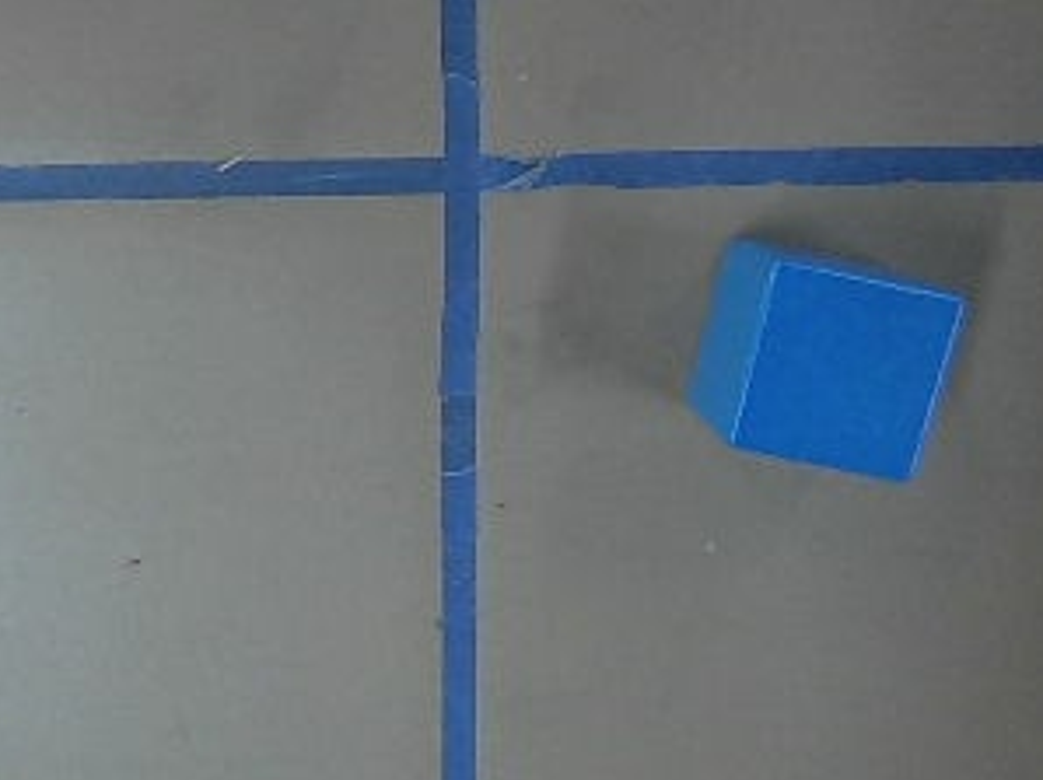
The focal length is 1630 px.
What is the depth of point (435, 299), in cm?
44.9
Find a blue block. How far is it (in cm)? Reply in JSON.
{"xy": [824, 355], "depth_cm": 40.1}
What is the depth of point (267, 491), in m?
0.461
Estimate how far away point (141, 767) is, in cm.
47.8
